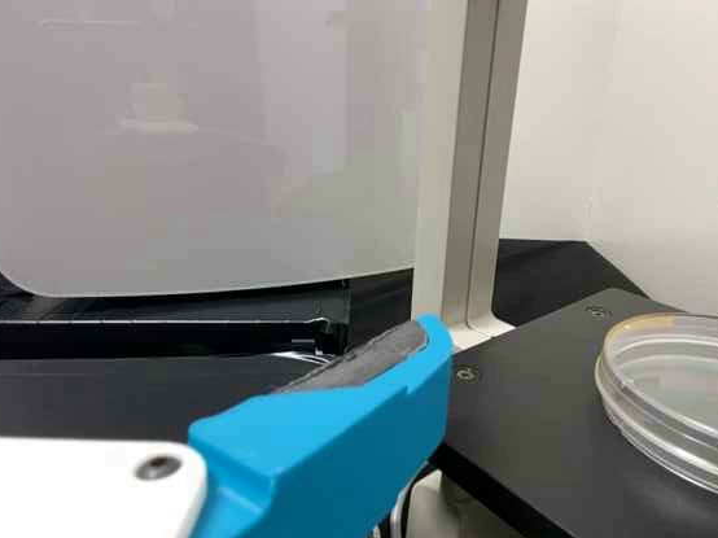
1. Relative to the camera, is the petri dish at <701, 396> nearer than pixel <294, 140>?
Yes
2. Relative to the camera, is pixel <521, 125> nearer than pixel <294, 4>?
No
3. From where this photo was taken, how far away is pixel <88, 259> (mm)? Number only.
333
